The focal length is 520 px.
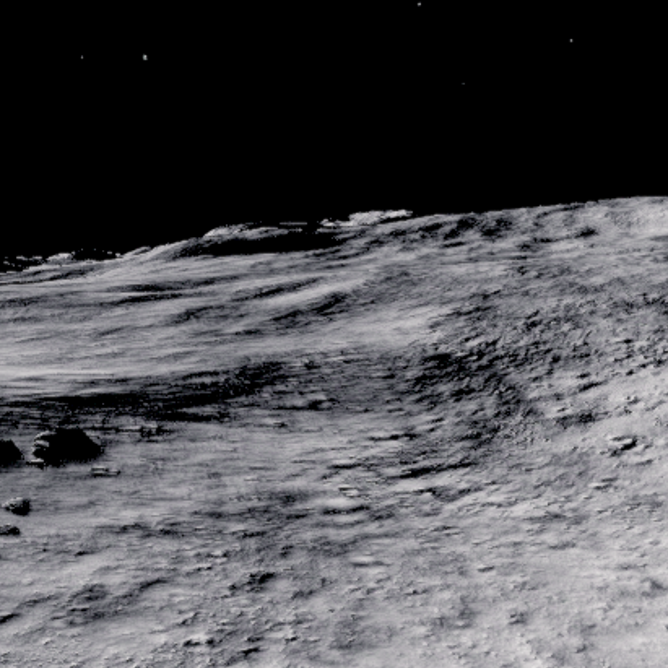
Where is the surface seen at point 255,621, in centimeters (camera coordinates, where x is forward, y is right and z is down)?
(900, -143, 521)

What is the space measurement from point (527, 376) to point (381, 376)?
9340 millimetres

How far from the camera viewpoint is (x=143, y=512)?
45.3 feet

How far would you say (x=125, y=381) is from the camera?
3166 cm

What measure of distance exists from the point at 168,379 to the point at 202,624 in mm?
25990

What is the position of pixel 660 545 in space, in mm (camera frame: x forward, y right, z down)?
(14321, 8469, 5602)

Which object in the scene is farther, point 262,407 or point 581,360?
point 581,360

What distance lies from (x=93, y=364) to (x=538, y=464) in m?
30.3

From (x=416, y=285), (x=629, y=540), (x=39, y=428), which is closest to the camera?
(x=629, y=540)

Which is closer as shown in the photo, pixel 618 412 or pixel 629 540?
pixel 629 540

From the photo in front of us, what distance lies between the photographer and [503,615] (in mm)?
10309

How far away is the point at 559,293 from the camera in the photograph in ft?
205

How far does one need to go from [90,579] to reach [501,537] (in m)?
10.8

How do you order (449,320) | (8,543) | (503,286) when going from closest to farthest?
(8,543) → (449,320) → (503,286)

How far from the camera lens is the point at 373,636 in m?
8.99

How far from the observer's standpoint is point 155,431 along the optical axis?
2233cm

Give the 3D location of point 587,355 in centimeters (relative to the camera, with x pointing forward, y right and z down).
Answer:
(3876, 1764, 167)

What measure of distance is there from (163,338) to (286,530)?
39.5 m

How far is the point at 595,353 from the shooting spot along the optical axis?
39026 mm

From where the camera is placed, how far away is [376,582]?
11.2m

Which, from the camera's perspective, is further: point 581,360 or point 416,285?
point 416,285

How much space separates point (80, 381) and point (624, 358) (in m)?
35.8

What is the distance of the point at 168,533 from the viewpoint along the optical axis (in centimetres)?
1260
